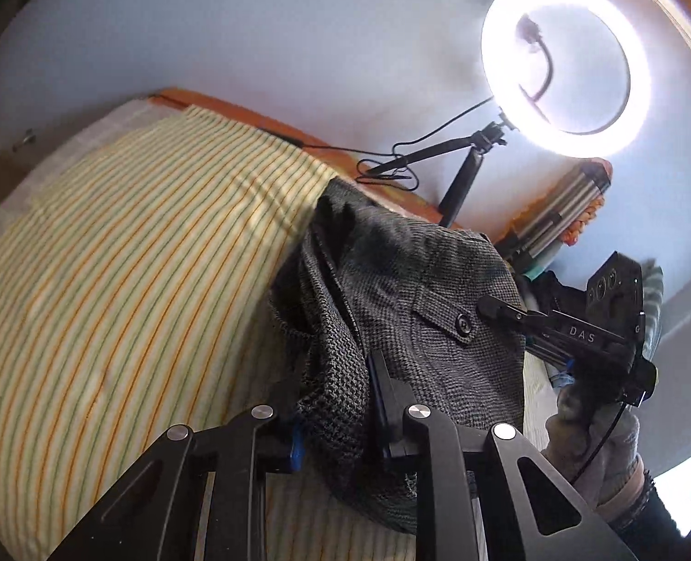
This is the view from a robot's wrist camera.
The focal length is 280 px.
Which has the larger distance to the camera, pixel (x=538, y=225) or pixel (x=476, y=454)?
Answer: pixel (x=538, y=225)
is pixel (x=417, y=175) more distant from the lens than pixel (x=348, y=166)
(Y/N)
Answer: Y
Checking: how far is pixel (x=281, y=396) from my camera right now?
Answer: ~9.4 centimeters
Tell me how far into the scene pixel (x=549, y=275) sits, measured from the camera.
Answer: ~47.0 centimeters
Please tell me the depth of pixel (x=378, y=511) as seen from the camera.
Answer: ~11.4 centimeters
